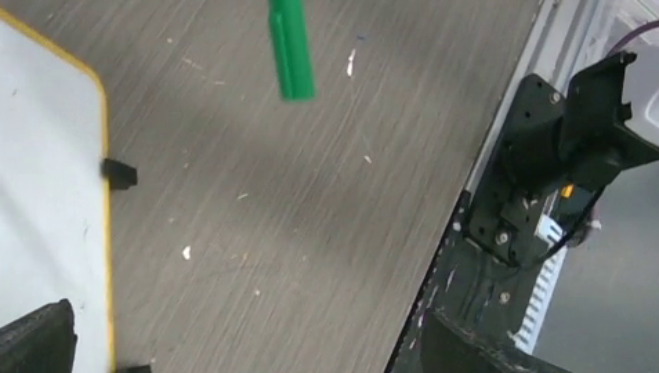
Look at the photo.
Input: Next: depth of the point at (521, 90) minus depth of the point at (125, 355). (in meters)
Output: Around 0.243 m.
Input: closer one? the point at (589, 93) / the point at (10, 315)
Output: The point at (10, 315).
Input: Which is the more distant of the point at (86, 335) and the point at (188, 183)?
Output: The point at (188, 183).
